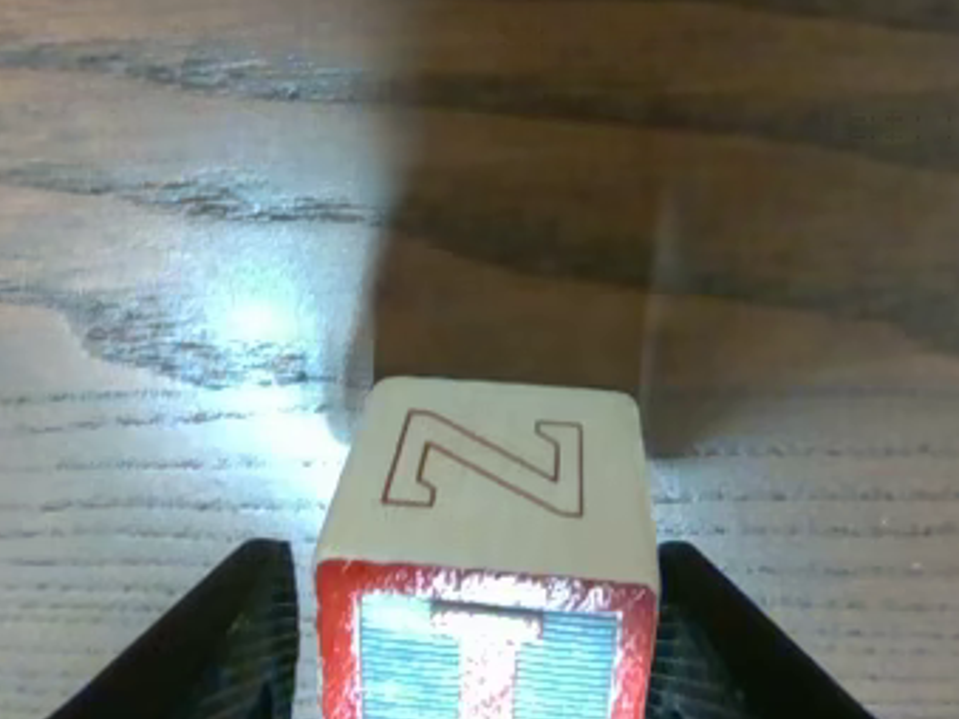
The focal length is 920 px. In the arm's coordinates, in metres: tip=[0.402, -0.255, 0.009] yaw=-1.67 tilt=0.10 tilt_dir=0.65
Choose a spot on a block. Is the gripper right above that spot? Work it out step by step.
Block: pixel (487, 567)
Going straight down, the gripper lands at: (451, 587)
Error right in the picture ≈ 0.005 m
Error up in the picture ≈ 0.014 m
Picture right, in the arm's axes = (cos(yaw), sin(yaw)) = (cos(-1.67), sin(-1.67)) = (-0.099, -0.995)
Picture up, in the arm's axes = (-sin(yaw), cos(yaw)) = (0.995, -0.099)
Move = error right × picture right + error up × picture up = 0.005 × (-0.099, -0.995) + 0.014 × (0.995, -0.099) = (0.013, -0.006) m
Goal = tip + move = (0.402, -0.255) + (0.013, -0.006) = (0.415, -0.261) m
Distance to move = √(0.013² + (-0.006)²) = 0.014 m
Lined up (within 0.02 m)? 0.014 < 0.02, so yes
